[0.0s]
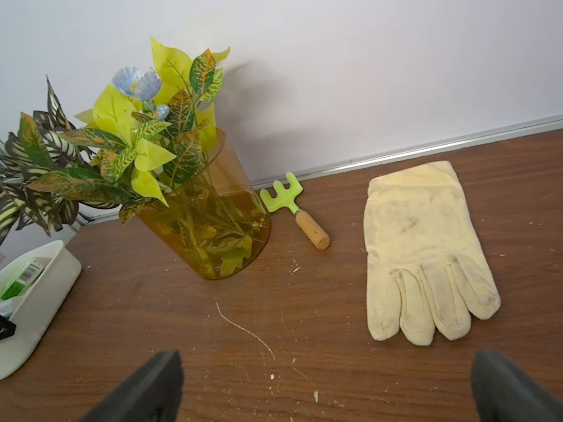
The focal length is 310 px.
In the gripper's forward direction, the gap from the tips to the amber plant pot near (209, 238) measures 0.31 meters.
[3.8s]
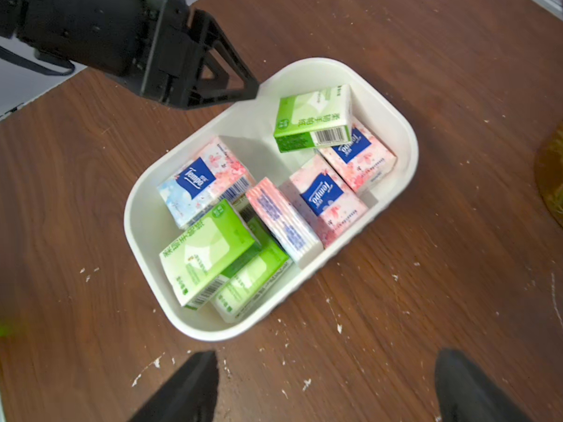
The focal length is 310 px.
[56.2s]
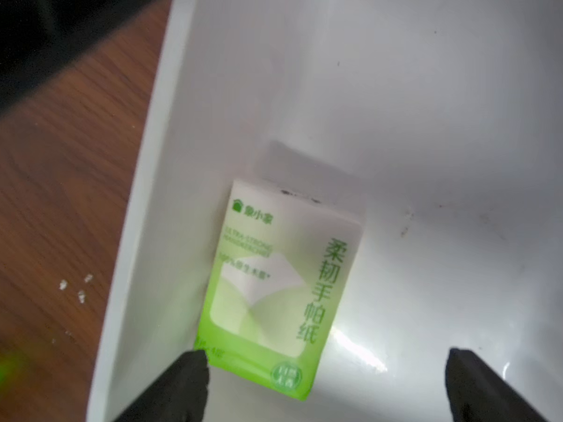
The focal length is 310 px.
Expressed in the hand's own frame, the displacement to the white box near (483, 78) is 0.07 meters to the right, 0.07 meters up and 0.08 meters forward.
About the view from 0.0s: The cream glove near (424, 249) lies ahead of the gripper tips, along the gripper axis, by 0.25 meters.
